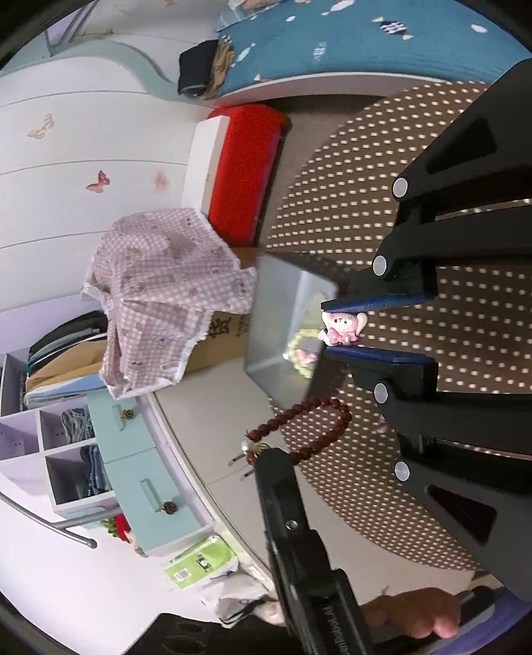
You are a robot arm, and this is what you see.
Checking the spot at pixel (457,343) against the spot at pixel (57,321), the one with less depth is the spot at pixel (457,343).
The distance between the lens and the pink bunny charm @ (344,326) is 12 centimetres.
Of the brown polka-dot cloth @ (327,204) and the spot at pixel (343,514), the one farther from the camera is the spot at pixel (343,514).
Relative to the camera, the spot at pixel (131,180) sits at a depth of 101 centimetres.
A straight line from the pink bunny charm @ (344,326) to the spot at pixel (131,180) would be 143 centimetres long.
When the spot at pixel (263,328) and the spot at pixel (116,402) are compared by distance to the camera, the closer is the spot at pixel (263,328).
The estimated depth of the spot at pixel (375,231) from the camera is 21 centimetres.
